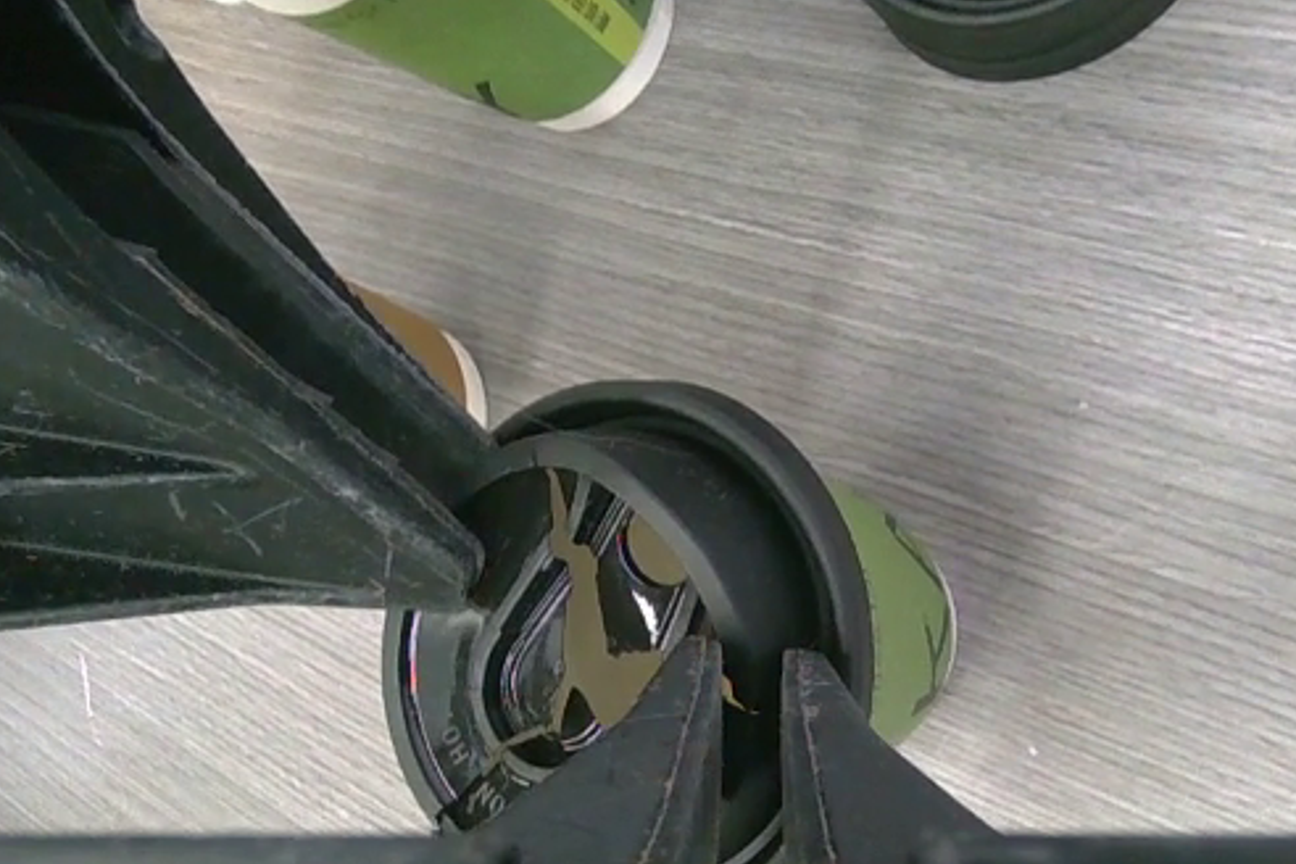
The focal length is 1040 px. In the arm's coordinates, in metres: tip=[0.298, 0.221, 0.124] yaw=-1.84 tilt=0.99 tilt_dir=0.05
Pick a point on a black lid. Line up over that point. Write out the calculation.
Black lid: pixel (989, 1)
Spot straight below the gripper: (925, 655)
Error right in the image ≈ 0.017 m
Error up in the image ≈ 0.140 m
Image right, in the arm's axes = (cos(yaw), sin(yaw)) = (cos(-1.84), sin(-1.84)) = (-0.266, -0.964)
Image up, in the arm's axes = (-sin(yaw), cos(yaw)) = (0.964, -0.266)
Move = error right × image right + error up × image up = 0.017 × (-0.266, -0.964) + 0.140 × (0.964, -0.266) = (0.130, -0.054) m
Goal = tip + move = (0.298, 0.221) + (0.130, -0.054) = (0.428, 0.167) m
Length of the move = √(0.130² + (-0.054)²) = 0.141 m
Already lined up (within 0.02 m)? 0.141 ≥ 0.02, so no
